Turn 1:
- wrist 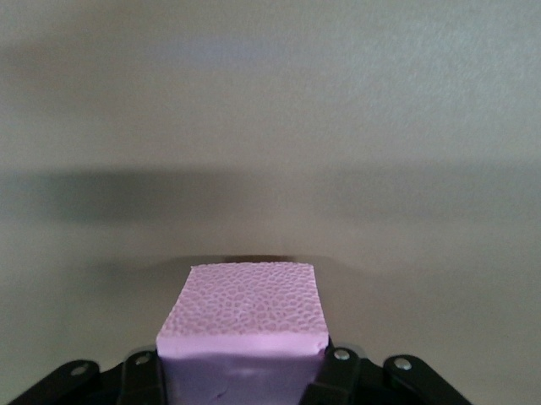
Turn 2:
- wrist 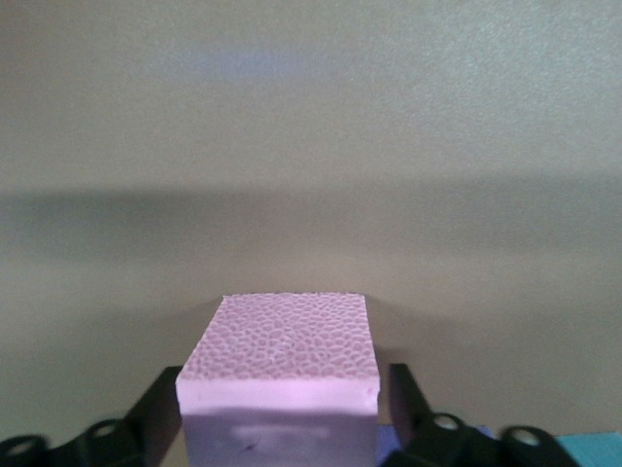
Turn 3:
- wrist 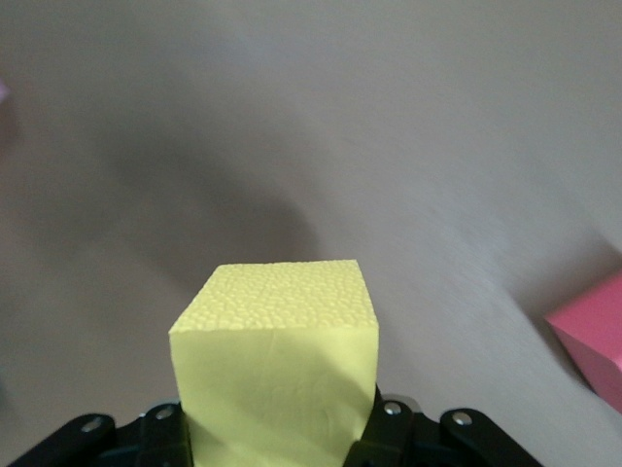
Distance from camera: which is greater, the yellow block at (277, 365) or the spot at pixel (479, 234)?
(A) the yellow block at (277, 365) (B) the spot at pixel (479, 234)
(B) the spot at pixel (479, 234)
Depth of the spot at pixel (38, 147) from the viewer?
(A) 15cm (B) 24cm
(B) 24cm
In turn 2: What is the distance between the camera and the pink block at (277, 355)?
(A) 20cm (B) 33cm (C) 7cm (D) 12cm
(D) 12cm
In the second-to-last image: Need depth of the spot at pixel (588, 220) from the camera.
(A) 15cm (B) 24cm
(A) 15cm
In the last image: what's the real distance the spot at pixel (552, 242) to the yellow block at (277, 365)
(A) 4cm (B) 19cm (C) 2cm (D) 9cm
(B) 19cm
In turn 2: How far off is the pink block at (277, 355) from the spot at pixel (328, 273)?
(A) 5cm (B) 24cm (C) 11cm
(A) 5cm
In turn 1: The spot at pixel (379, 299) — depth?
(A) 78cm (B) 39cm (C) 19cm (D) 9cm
(C) 19cm
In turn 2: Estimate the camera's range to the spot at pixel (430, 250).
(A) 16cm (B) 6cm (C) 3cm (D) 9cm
(A) 16cm
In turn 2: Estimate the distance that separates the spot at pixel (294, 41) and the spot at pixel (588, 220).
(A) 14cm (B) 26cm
(A) 14cm
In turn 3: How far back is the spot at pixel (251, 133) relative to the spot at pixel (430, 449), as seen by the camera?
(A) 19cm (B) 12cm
(B) 12cm
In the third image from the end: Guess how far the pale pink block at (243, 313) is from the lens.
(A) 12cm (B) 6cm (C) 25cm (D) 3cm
(A) 12cm
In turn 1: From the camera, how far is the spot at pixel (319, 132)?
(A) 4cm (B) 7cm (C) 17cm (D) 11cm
(C) 17cm
